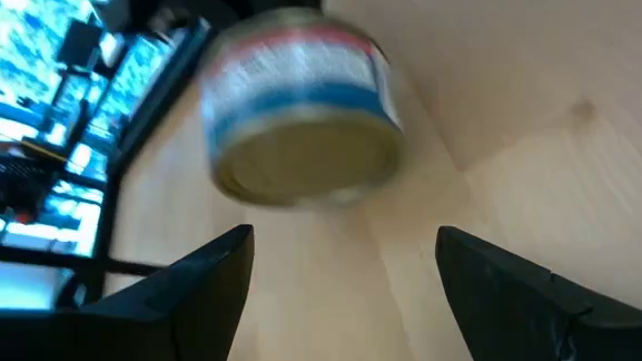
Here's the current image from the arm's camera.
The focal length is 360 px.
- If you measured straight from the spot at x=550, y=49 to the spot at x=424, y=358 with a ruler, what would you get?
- Around 4.8 in
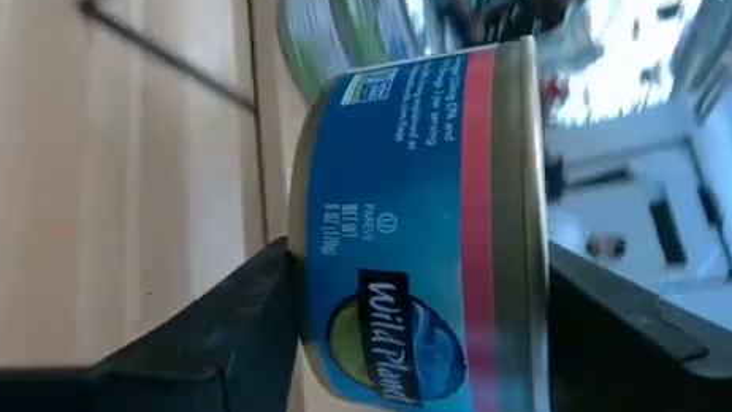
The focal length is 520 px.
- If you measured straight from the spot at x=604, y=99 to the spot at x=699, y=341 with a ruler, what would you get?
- Around 163.9 in
